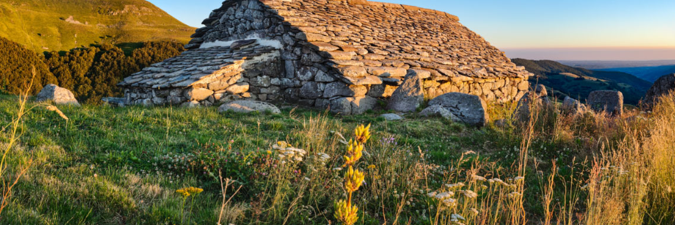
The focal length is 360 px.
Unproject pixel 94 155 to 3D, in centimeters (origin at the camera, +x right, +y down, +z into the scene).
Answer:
(-279, 49, 394)

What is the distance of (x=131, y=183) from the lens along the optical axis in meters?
3.16

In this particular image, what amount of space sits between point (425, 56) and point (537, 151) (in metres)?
7.06

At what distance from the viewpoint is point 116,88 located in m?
22.7

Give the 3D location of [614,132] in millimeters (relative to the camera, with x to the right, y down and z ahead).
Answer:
(4285, 306, 5862)

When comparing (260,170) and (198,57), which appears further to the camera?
(198,57)

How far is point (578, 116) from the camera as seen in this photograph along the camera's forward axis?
24.7 feet

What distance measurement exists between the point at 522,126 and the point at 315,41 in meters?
5.72

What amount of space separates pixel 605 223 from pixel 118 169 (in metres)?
4.34

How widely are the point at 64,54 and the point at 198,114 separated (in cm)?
3291

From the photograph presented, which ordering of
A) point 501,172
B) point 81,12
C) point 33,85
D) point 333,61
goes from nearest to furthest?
point 501,172 < point 333,61 < point 33,85 < point 81,12

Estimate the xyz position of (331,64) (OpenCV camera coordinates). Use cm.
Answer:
(-18, -131, 976)

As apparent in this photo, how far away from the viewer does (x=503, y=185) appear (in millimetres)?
3923

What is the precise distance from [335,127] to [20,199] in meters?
4.70

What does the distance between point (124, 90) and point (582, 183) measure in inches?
461

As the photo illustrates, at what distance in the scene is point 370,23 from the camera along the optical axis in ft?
44.7

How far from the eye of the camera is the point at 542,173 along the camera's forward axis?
4315 mm

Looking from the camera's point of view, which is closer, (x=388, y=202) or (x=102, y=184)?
(x=102, y=184)

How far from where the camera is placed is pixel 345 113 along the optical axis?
912 centimetres

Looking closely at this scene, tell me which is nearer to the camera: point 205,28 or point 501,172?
point 501,172

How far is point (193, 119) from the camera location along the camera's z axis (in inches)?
256

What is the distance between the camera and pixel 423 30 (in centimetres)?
1543

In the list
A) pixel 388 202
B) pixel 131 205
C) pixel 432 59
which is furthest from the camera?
pixel 432 59
